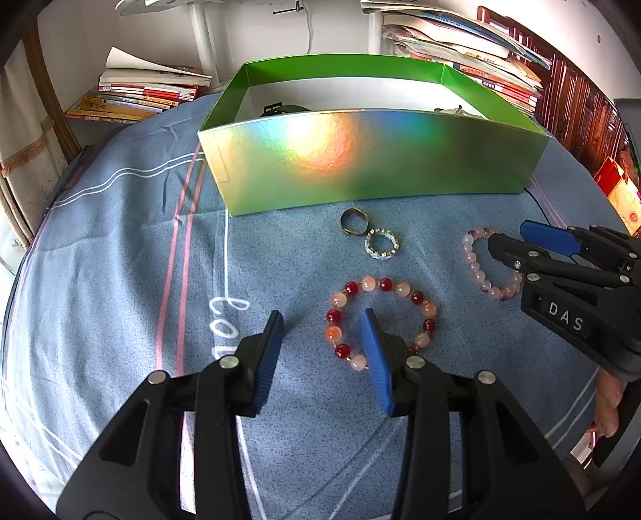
In the actual world, the spot at pixel (382,176) is how far from the spot at pixel (226,190)?
Answer:
10.4 cm
Any green box in view? Answer yes or no.
Answer:
yes
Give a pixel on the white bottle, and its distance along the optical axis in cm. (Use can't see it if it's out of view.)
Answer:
can't see it
Are the camera and the spot at pixel (519,320) separated by more than 7 cm? Answer yes or no.
Answer:
yes
Give a pixel on the blue cloth, and its distance along the optical axis in cm. (Use can't see it if it's out of view.)
Answer:
(120,260), 15.1 cm
